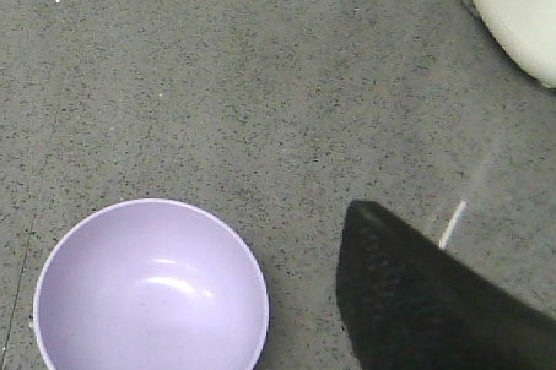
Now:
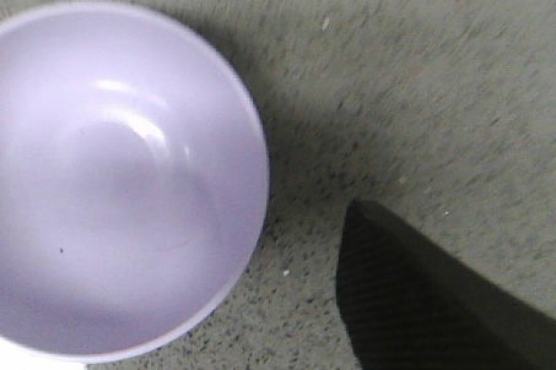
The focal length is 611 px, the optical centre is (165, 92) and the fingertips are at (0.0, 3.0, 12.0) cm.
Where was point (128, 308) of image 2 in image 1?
out of view
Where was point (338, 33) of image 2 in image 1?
[323, 249]
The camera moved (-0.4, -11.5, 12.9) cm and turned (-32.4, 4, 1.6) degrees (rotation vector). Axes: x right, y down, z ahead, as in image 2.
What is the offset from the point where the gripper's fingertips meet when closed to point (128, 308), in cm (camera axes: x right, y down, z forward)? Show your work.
Same point in image 1: out of view, so can't triangulate
Estimated depth ≈ 23.6 cm
Right of the camera = (x - centre x) × depth / focal length = (128 - 165) × 23.6 / 611 = -1.4 cm
Down from the camera = (y - centre y) × depth / focal length = (308 - 92) × 23.6 / 611 = 8.3 cm
Offset = (right, down, depth) - fingertips = (-1.4, 8.3, 23.6) - (0.0, 3.0, 12.0) = (-1.4, 5.3, 11.6) cm
Between the fingers? no
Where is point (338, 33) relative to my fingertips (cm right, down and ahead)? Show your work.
Same point in image 1: (323, 249)
Lens distortion: small
Corrected for the turn = (323, 249) rotated by (32.4, -4, -1.6) degrees = (279, -110)
Parallax in y = -110 - 33 = -143 px
Pixels from centre = -110 - 92 = -202 px
Depth = (focal length × move down - pixels from centre × move ahead) / parallax = (611 × (-11.5) - (-202) × 12.9) / (-143) = (-7026.5 - (-2605.8)) / (-143) = -4420.7 / (-143) = 30.9 cm
Right of the camera = (x - centre x) × depth / focal length = (338 - 165) × 30.9 / 611 = 8.7 cm
Down from the camera = (y - centre y) × depth / focal length = (33 - 92) × 30.9 / 611 = -3.0 cm
Offset = (right, down, depth) - fingertips = (8.7, -3.0, 30.9) - (0.0, 3.0, 12.0) = (8.7, -6.0, 18.9) cm
Between the fingers? no
